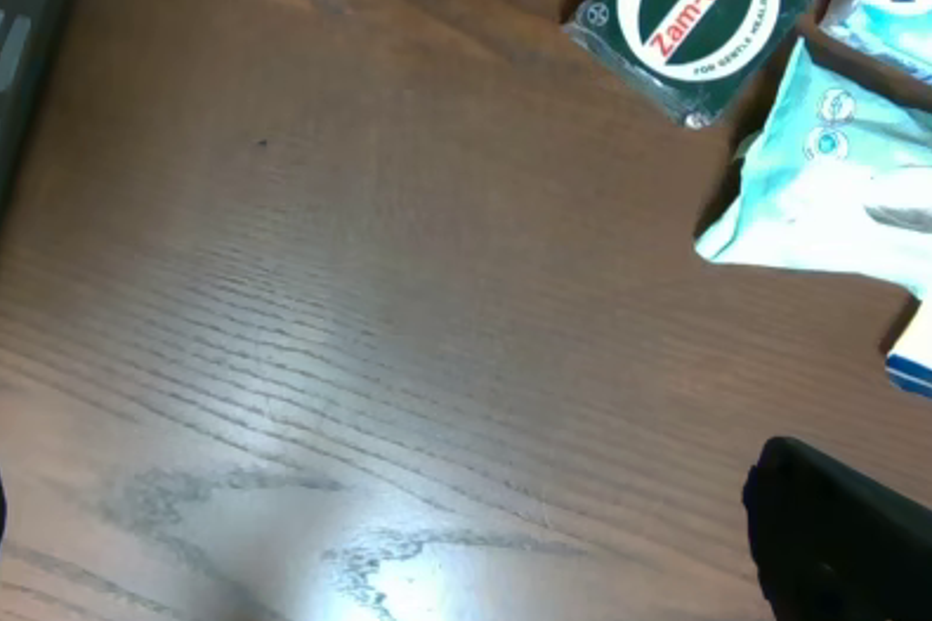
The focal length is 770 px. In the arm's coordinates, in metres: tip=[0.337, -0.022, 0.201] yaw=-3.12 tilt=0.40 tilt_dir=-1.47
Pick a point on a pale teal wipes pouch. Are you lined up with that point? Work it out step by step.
Pale teal wipes pouch: pixel (923, 201)
Where the gripper would land: (382, 266)
Offset right in the picture ~ 0.183 m
Offset up in the picture ~ 0.029 m
Picture right, in the arm's axes = (cos(yaw), sin(yaw)) = (cos(-3.12), sin(-3.12)) = (-1.000, -0.022)
Picture up, in the arm's axes = (-sin(yaw), cos(yaw)) = (0.022, -1.000)
Move = offset right * picture right + offset up * picture up = 0.183 * (-1.000, -0.022) + 0.029 * (0.022, -1.000) = (-0.182, -0.033) m
Goal = tip + move = (0.337, -0.022) + (-0.182, -0.033) = (0.155, -0.055) m
Distance to move = sqrt((-0.182)**2 + (-0.033)**2) = 0.185 m
Lined up (within 0.02 m)? 0.185 >= 0.02, so no
